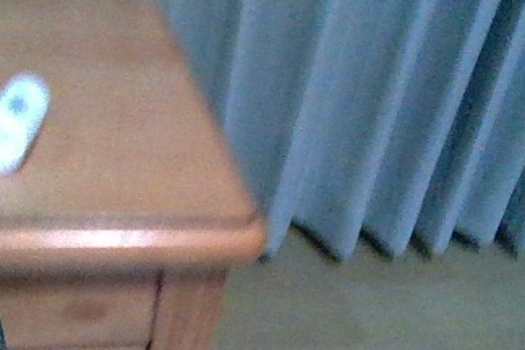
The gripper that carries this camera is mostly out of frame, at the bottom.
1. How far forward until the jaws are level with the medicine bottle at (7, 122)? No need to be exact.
0.23 m
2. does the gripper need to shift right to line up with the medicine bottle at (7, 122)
no
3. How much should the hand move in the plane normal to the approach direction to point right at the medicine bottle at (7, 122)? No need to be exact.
left 0.11 m / down 0.07 m
